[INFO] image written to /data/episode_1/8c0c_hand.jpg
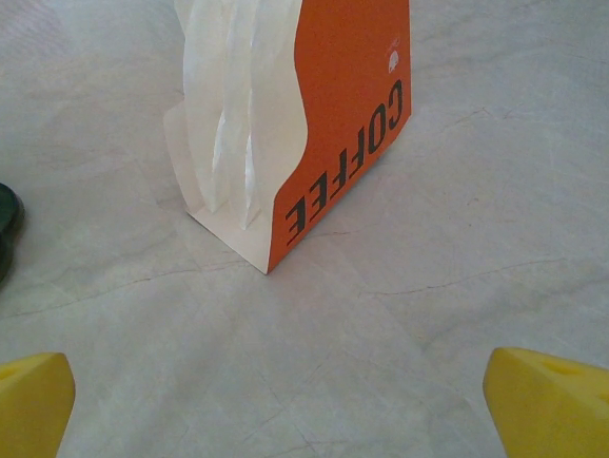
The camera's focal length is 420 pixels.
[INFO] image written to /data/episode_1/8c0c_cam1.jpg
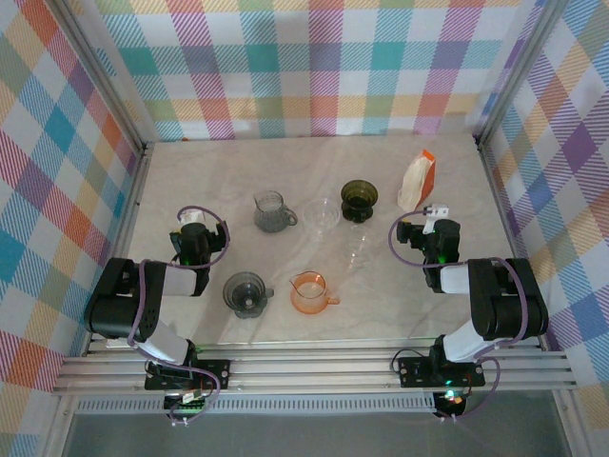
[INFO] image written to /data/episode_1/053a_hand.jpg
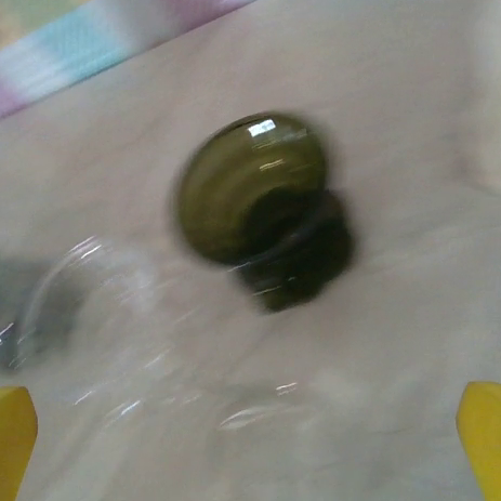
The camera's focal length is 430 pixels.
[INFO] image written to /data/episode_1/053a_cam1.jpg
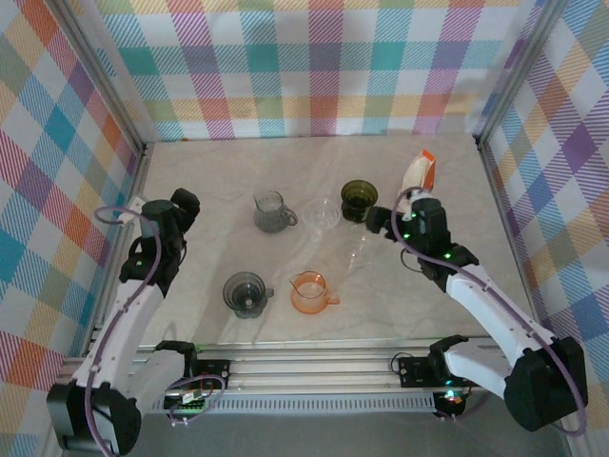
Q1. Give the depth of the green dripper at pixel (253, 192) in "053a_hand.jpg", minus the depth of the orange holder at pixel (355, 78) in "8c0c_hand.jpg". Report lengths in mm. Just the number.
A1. 123

